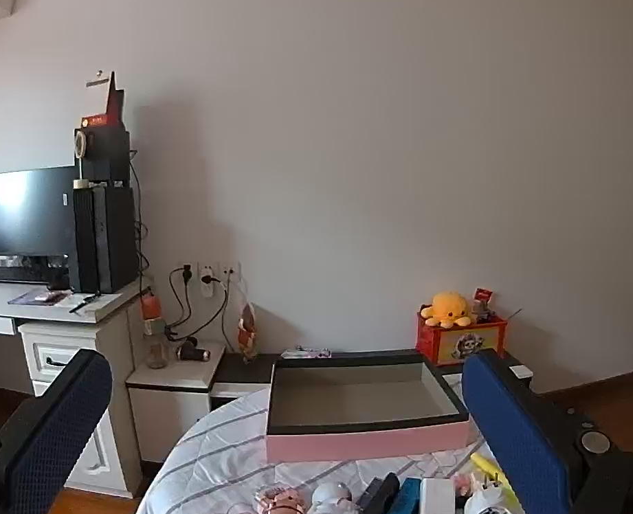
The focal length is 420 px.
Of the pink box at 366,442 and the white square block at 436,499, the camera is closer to the white square block.
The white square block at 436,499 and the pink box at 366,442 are 5.6 inches apart.
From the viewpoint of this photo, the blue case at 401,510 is 15.6 inches away.
